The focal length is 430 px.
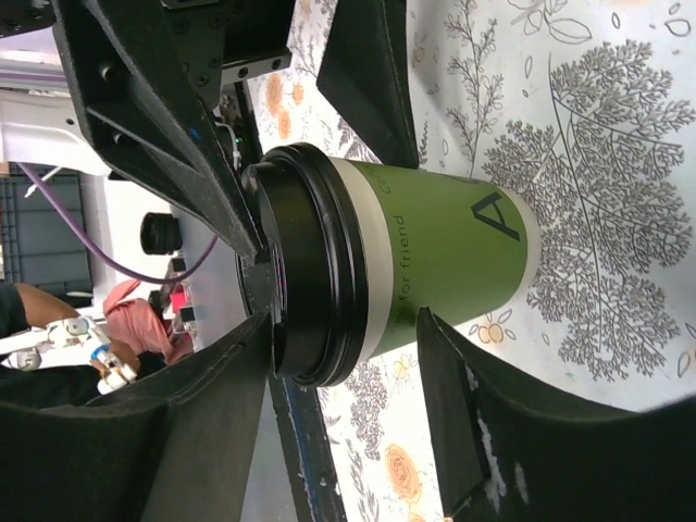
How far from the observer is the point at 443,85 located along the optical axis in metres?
0.23

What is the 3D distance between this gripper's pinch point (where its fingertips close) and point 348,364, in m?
0.01

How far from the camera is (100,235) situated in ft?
7.21

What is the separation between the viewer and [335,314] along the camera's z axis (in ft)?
0.45

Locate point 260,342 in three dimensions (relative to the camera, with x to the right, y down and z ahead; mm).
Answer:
(-27, 24, 134)

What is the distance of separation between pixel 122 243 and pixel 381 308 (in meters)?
2.42

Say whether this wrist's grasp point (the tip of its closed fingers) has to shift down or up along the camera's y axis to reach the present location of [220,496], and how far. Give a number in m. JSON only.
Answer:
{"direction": "down", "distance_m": 0.032}

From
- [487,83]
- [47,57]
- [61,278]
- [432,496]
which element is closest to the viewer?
[487,83]

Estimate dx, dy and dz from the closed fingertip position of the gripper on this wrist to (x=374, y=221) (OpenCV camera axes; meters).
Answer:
(0.010, -0.034, -0.007)

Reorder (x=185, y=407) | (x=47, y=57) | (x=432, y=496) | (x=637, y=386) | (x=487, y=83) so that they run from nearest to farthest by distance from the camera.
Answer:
(x=185, y=407) < (x=637, y=386) < (x=487, y=83) < (x=432, y=496) < (x=47, y=57)

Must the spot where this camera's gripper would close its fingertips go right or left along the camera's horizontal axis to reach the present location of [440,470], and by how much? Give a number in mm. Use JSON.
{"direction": "right", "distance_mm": 27}

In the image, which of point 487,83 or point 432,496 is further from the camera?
point 432,496

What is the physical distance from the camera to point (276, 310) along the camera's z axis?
0.478 ft

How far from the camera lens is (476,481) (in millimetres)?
84

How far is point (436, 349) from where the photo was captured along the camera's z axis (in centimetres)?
12.1

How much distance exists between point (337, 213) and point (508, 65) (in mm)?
125

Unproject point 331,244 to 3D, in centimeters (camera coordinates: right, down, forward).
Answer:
(-0.5, -0.7, 13.4)

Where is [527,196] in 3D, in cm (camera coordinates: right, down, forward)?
(8.3, -3.2, 19.7)

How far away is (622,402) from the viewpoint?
0.17 meters

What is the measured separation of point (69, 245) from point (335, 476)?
2203mm

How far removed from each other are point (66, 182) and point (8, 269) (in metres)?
0.52

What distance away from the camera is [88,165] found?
41.4 centimetres

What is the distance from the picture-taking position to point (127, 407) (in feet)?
0.22

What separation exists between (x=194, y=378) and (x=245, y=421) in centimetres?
3.3

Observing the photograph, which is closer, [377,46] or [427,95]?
[377,46]

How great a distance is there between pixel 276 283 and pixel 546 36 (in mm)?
155

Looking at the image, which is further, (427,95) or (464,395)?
(427,95)
